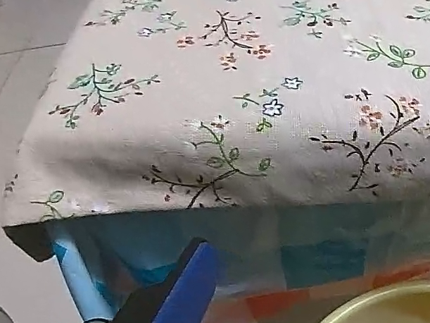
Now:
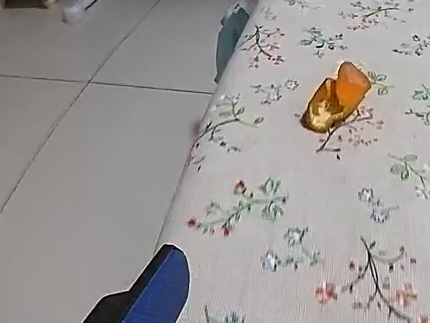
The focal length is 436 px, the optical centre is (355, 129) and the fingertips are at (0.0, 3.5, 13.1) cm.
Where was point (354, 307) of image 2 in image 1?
[206, 46]
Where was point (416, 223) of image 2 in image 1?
out of view
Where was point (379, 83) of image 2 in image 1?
out of view
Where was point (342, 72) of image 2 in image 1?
out of view
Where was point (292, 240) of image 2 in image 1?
[163, 19]
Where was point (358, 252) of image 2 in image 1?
[214, 18]
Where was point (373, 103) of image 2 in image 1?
out of view
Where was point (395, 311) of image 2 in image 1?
[238, 44]
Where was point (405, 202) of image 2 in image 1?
out of view
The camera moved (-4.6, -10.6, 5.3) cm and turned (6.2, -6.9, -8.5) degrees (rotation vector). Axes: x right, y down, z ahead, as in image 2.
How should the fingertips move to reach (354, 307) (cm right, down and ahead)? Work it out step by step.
Match in image 1: (206, 46)
Lens distortion: too large to triangulate
Depth by eye ≈ 17.6 cm
Right of the camera ≈ 0.0 cm
Down from the camera ≈ 7.7 cm
From the fingertips = (right, down, depth) - fingertips = (0.0, 7.7, 17.6) - (0.0, 3.5, 13.1) = (0.0, 4.2, 4.5) cm
Between the fingers? no
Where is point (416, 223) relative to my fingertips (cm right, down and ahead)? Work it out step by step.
Match in image 1: out of view, so can't triangulate
Depth by eye ≈ 21.6 cm
Right of the camera ≈ 3.1 cm
Down from the camera ≈ 4.8 cm
From the fingertips = (right, down, depth) - fingertips = (3.1, 4.8, 21.6) - (0.0, 3.5, 13.1) = (3.1, 1.3, 8.5) cm
Between the fingers? no
